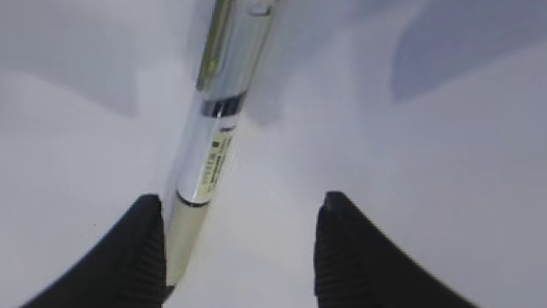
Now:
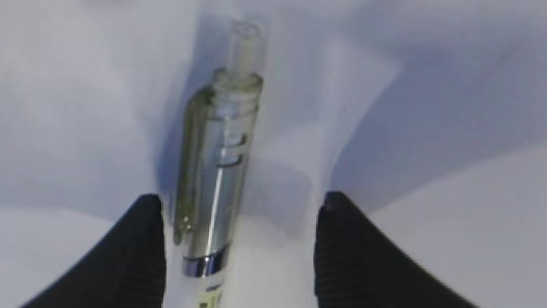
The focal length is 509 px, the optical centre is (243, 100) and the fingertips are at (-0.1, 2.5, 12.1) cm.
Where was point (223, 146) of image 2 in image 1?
out of view
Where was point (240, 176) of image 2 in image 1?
[264, 30]
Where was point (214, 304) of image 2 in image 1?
[224, 146]
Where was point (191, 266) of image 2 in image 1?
[210, 107]
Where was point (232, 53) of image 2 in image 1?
out of view
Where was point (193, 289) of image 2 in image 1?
[209, 129]
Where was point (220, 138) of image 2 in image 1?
out of view
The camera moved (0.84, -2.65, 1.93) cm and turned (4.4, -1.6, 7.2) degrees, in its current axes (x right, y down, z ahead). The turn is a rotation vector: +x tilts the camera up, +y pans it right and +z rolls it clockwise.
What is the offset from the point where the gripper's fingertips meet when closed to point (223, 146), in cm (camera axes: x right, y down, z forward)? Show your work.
Same point in image 1: out of view, so can't triangulate
Depth by eye: about 11.1 cm
Right of the camera = (x - centre x) * depth / focal length = (223 - 243) * 11.1 / 509 = -0.4 cm
Down from the camera = (y - centre y) * depth / focal length = (146 - 100) * 11.1 / 509 = 1.0 cm
Offset = (right, down, depth) - fingertips = (-0.4, 1.0, 11.1) - (-0.1, 2.5, 12.1) = (-0.3, -1.5, -1.0) cm
Is that point where the fingertips would close? no
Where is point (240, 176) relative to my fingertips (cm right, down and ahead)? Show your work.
Same point in image 1: (264, 30)
Lens distortion: small
With the camera's turn undone = (264, 30) rotated by (-4.4, 1.6, -7.2) degrees = (272, 66)
Parallax in y = 66 - 176 = -110 px
Pixels from centre = 66 - 100 = -34 px
Depth = (focal length * move down - pixels from centre * move ahead) / parallax = (509 * (-2.65) - (-34) * 1.93) / (-110) = (-1348.85 - (-65.62)) / (-110) = -1283.23 / (-110) = 11.7 cm
Right of the camera = (x - centre x) * depth / focal length = (240 - 243) * 11.7 / 509 = -0.1 cm
Down from the camera = (y - centre y) * depth / focal length = (176 - 100) * 11.7 / 509 = 1.7 cm
Offset = (right, down, depth) - fingertips = (-0.1, 1.7, 11.7) - (-0.1, 2.5, 12.1) = (0.0, -0.8, -0.4) cm
Is that point where the fingertips would close? yes
